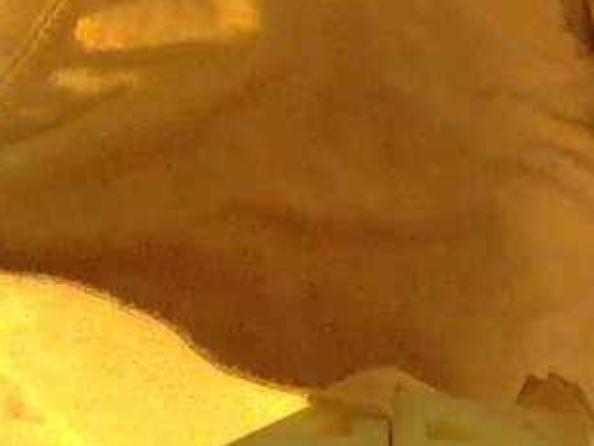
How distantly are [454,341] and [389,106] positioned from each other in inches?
3.27

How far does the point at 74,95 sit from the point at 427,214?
11.9cm

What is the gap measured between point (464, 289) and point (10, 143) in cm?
15.1

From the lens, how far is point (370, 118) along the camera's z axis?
9.95 inches

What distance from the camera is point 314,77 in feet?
0.81

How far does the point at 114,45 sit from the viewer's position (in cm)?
22.7

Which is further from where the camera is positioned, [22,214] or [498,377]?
[498,377]

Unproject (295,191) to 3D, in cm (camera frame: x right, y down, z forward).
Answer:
(0.0, -1.0, 24.4)

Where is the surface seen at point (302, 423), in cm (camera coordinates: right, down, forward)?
(0.1, 2.1, 8.4)

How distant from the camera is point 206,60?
233 millimetres

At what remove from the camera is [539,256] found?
272 mm

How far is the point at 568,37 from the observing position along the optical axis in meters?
0.27

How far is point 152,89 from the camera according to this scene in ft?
0.75

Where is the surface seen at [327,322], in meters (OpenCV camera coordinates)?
(0.010, 0.031, 0.246)

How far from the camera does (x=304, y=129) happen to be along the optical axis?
0.24 meters

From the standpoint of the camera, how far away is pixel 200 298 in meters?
0.23

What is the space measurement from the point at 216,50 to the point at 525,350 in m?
0.15

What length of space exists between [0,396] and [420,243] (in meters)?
0.14

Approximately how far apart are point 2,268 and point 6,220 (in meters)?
0.01
